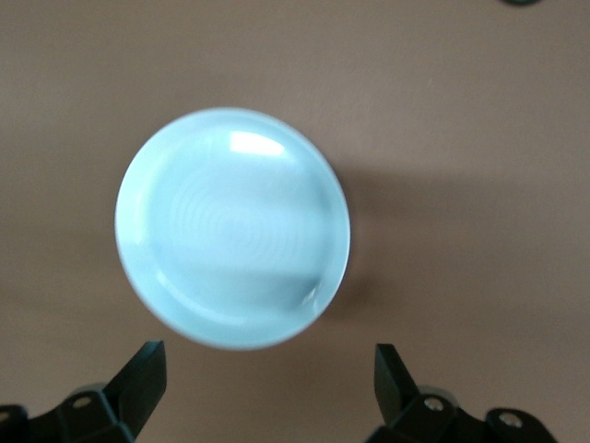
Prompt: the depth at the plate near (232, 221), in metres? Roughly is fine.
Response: About 0.28 metres

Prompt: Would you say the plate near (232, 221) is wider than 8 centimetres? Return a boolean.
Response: True

